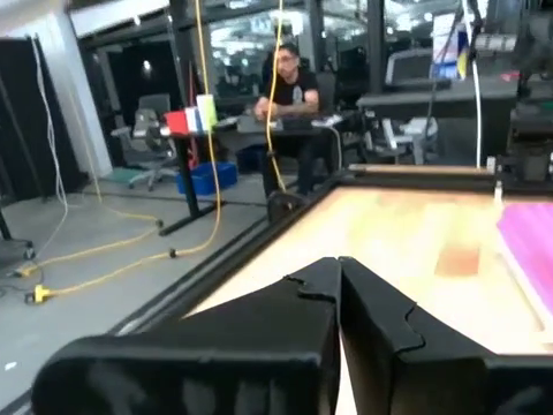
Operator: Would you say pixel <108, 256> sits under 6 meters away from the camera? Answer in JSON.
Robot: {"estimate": true}
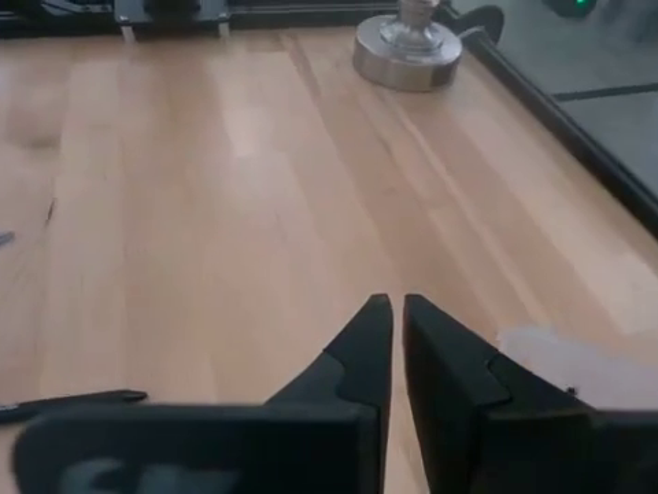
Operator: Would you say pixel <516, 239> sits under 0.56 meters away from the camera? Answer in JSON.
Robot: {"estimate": true}
